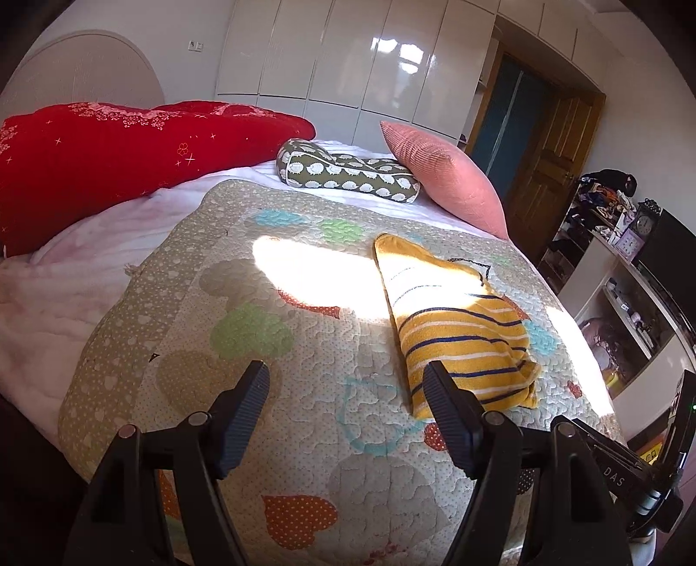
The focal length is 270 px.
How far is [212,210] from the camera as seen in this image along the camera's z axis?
472 mm

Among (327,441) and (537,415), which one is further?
(537,415)

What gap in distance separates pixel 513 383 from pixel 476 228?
2.094ft

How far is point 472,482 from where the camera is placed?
0.194 meters

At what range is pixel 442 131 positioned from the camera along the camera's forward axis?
1794mm

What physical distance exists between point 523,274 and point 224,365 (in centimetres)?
67.6

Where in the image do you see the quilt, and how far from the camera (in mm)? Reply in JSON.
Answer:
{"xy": [305, 279], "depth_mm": 385}

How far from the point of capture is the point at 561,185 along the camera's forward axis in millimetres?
1824

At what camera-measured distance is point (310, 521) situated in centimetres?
15.3

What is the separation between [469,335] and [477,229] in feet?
2.020

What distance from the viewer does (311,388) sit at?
254 mm

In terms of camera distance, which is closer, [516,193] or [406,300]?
[406,300]

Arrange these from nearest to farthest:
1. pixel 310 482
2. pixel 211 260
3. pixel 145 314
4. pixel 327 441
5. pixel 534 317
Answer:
pixel 310 482 → pixel 327 441 → pixel 145 314 → pixel 211 260 → pixel 534 317

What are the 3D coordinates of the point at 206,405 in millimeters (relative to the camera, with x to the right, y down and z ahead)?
(-125, 100, 200)

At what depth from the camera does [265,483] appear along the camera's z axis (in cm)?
16.8

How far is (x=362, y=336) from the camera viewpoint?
1.063 feet

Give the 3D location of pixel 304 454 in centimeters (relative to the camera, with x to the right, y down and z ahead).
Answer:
(-3.6, 13.6, 19.5)

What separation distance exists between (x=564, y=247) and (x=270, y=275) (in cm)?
241.3
